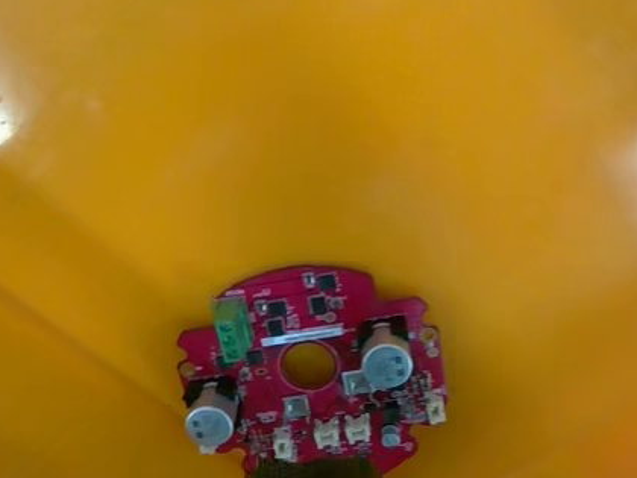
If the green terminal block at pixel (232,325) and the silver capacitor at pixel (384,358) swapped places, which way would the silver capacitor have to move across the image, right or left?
Left

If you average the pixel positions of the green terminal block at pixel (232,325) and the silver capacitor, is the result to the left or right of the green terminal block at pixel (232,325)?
Right

